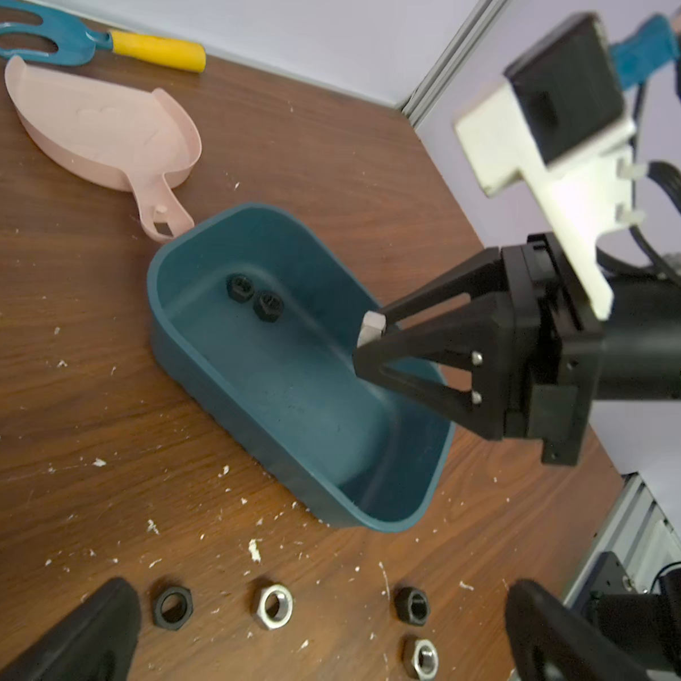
Considering only the image's vertical axis, the way the silver nut located at (276,599) lies from the pink dustpan is down.
Horizontal direction the pink dustpan must be moved in the image to align with the gripper: right.
The side of the image the silver nut located at (276,599) must move toward to reach the pink dustpan is the left.
